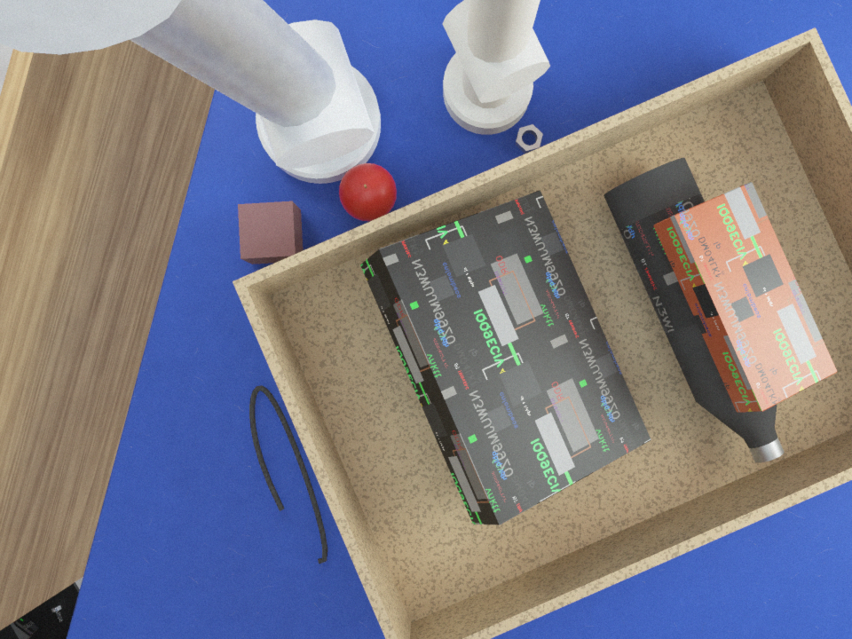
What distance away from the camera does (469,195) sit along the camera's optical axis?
849mm

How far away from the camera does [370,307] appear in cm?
92.9

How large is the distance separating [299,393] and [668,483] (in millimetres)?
402

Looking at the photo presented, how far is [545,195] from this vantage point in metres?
0.932

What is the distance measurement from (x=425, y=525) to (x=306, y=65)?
486mm

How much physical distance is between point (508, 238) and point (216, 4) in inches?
15.64

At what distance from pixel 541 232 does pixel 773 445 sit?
314 mm

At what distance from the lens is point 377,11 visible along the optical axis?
0.944 m

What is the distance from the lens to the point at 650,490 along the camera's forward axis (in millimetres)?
920

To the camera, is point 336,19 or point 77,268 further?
point 77,268

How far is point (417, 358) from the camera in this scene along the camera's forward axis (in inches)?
32.02

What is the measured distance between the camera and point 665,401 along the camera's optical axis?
923 mm

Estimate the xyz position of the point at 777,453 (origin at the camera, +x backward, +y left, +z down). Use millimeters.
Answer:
(-862, -350, 133)

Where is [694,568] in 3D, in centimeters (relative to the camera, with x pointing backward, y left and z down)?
(-92.0, -28.5, 26.4)

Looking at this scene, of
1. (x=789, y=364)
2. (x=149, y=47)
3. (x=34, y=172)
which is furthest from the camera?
(x=34, y=172)

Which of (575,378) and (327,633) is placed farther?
(327,633)

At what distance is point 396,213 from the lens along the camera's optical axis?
815mm
